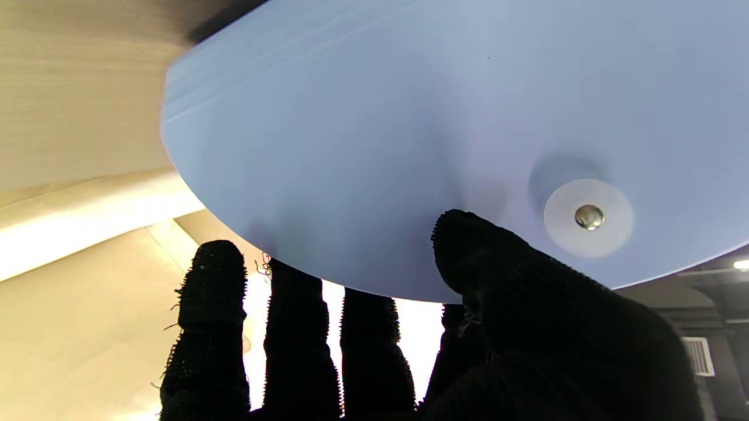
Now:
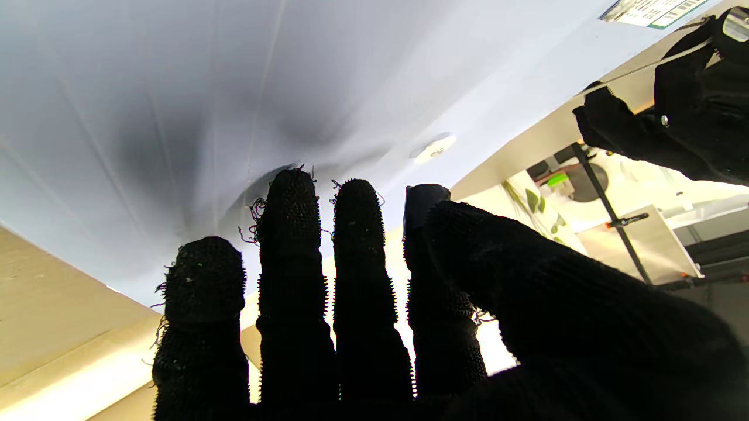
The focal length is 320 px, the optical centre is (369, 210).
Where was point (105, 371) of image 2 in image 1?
[39, 231]
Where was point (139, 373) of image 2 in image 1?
[77, 237]
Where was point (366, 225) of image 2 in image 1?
moved
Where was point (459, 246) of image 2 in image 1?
on the gripper
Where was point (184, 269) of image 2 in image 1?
on the gripper
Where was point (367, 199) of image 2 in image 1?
moved
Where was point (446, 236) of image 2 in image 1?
on the gripper
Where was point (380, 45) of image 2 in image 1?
out of view
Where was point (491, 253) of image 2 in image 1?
on the gripper
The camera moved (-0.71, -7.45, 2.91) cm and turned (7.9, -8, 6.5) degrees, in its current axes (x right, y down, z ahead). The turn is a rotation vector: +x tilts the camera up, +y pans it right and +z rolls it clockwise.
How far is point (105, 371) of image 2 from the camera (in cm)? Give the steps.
Same point in image 1: (39, 231)
Lens distortion: small
Corrected for the turn = (39, 231) rotated by (-7.9, 8, -6.5) degrees = (120, 302)
Shift in y = 302 - 371 = -69 px
Pixels from centre = 302 - 210 = 92 px
Depth = (focal length * move down - pixels from centre * move ahead) / shift = (320 * (-7.45) - 92 * 2.91) / (-69) = (-2384 - 267.72) / (-69) = -2651.72 / (-69) = 38.4 cm
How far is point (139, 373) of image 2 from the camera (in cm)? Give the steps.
Same point in image 1: (77, 237)
Lens distortion: small
Corrected for the turn = (77, 237) rotated by (-7.9, 8, -6.5) degrees = (150, 305)
Shift in y = 305 - 373 = -68 px
Pixels from centre = 305 - 210 = 95 px
Depth = (focal length * move down - pixels from centre * move ahead) / shift = (320 * (-7.45) - 95 * 2.91) / (-68) = (-2384 - 276.45) / (-68) = -2660.45 / (-68) = 39.1 cm
